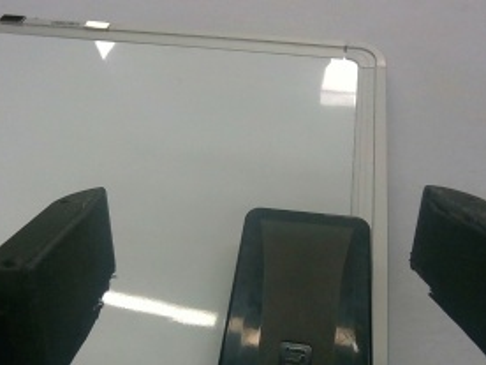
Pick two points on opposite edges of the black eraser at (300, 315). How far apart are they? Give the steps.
Real size ≈ 4.8 cm
Opposite edges: (228, 315), (370, 315)
Apparent size = 370 − 228 = 142 px
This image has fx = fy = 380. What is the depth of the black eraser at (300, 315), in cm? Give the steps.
Distance from the camera = focal length × real size ÷ apparent size = 380 × 4.8 ÷ 142 = 12.8 cm
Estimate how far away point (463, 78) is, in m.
0.247
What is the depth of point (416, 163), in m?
0.212
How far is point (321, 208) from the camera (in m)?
0.188
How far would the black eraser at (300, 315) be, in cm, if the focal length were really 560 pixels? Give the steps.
Distance from the camera = focal length × real size ÷ apparent size = 560 × 4.8 ÷ 142 = 18.9 cm
